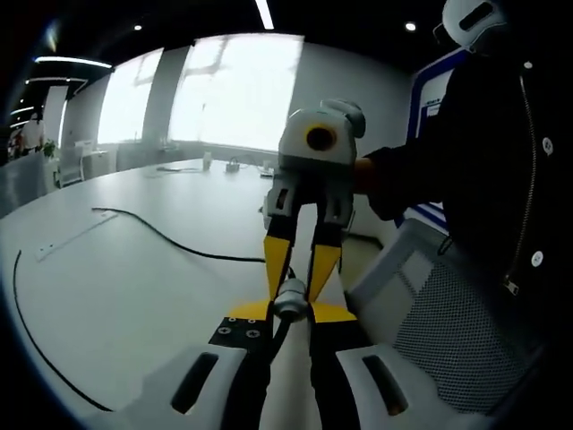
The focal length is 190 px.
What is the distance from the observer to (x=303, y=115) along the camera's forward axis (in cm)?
15.3

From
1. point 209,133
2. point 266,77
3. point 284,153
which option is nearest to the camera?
point 284,153

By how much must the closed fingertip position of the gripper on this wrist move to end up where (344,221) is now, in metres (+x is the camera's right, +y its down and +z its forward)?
(0.045, -0.054, 0.048)

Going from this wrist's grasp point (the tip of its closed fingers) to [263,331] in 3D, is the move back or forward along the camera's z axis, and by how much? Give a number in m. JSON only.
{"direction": "back", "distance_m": 0.041}

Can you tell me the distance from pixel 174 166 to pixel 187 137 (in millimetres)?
1503

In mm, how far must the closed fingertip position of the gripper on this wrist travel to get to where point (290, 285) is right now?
18

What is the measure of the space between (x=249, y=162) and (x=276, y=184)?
7.619 feet

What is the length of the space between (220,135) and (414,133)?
2593mm

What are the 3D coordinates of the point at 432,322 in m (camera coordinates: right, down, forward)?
(0.159, 0.117, 0.140)

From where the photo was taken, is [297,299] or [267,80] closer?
[297,299]

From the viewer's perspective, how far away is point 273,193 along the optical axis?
0.18m

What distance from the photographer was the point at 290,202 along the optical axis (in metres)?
0.17

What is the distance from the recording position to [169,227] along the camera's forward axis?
377 millimetres

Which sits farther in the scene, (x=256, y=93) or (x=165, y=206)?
(x=256, y=93)

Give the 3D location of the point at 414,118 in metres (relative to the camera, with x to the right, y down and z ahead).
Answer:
(1.659, -1.311, 1.875)

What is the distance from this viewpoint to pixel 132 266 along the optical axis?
0.23 m

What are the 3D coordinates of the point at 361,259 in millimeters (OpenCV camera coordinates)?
(855, 506, 2114)

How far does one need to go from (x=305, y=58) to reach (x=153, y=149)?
2.44 metres

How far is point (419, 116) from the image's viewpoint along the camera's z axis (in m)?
1.80

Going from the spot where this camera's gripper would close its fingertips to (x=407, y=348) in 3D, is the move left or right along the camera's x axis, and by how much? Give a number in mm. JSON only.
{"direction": "right", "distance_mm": 129}

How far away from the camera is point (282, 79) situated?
196.3 centimetres

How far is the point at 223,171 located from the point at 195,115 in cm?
170.4

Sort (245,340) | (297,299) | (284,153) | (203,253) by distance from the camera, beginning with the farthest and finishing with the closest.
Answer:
(203,253) > (284,153) > (297,299) > (245,340)

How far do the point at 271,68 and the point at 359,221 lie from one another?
244.0 centimetres

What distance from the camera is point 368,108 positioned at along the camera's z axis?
6.594 feet

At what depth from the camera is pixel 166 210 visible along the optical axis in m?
0.46

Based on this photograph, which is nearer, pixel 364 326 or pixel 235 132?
pixel 364 326
